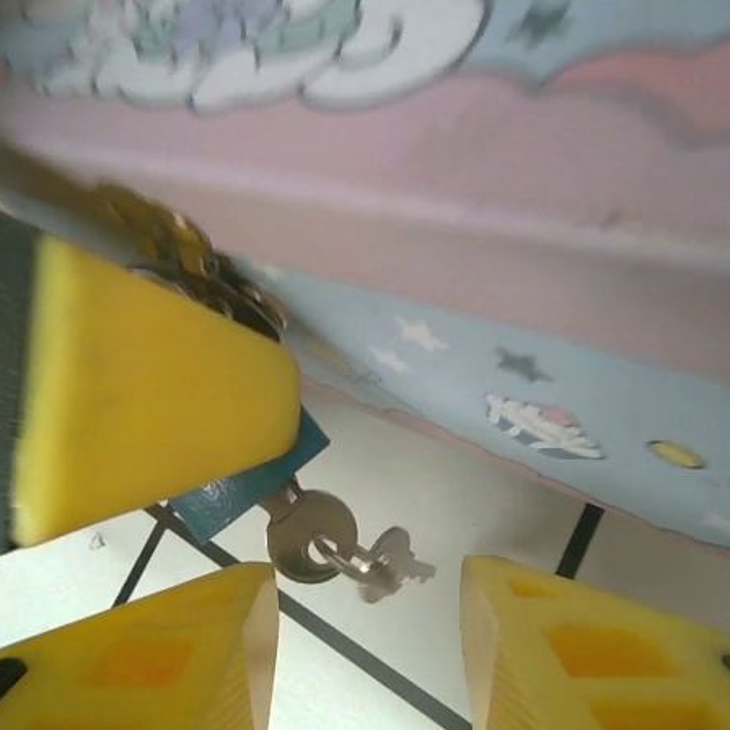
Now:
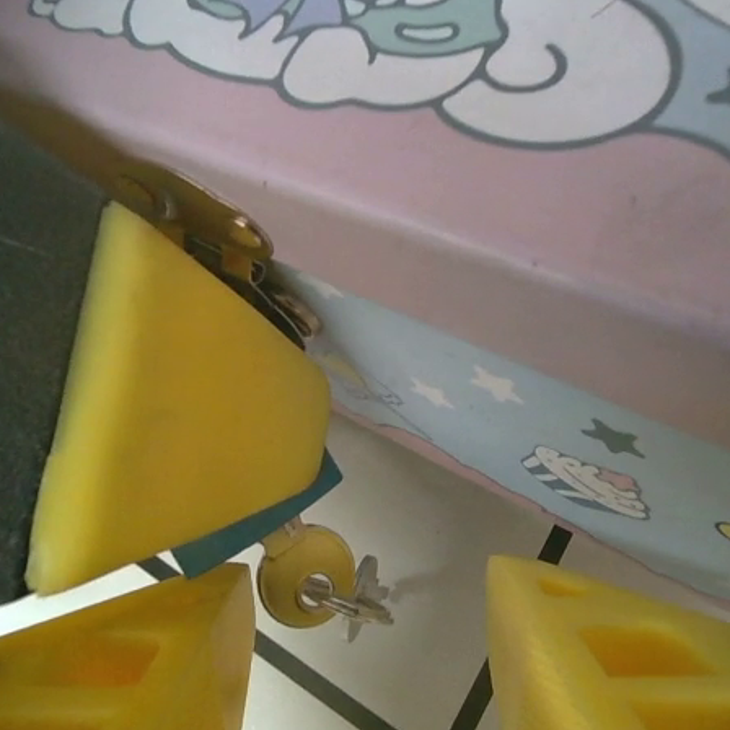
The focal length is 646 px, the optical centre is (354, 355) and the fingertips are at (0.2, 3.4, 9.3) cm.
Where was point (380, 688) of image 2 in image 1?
[413, 651]
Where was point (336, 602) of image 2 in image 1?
[345, 563]
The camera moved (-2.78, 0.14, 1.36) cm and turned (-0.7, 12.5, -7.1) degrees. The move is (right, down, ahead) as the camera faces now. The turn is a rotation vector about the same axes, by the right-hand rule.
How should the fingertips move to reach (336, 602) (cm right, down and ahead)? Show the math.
Same point in image 1: (345, 563)
Lens distortion: small
Without the rotation = (345, 563) rotated by (0.7, -12.5, 7.1) degrees = (176, 549)
Parallax in x = 176 - 336 = -160 px
Pixels from centre = 176 - 354 = -178 px
Depth = (focal length * move right - pixels from centre * move ahead) / parallax = (646 * (-2.78) - (-178) * 1.36) / (-160) = (-1795.88 - (-242.08)) / (-160) = -1553.8 / (-160) = 9.7 cm
Right of the camera = (x - centre x) * depth / focal length = (336 - 354) * 9.7 / 646 = -0.3 cm
Down from the camera = (y - centre y) * depth / focal length = (602 - 355) * 9.7 / 646 = 3.7 cm
Offset = (right, down, depth) - fingertips = (-0.3, 3.7, 9.7) - (0.2, 3.4, 9.3) = (-0.5, 0.3, 0.4) cm
Between the fingers? yes
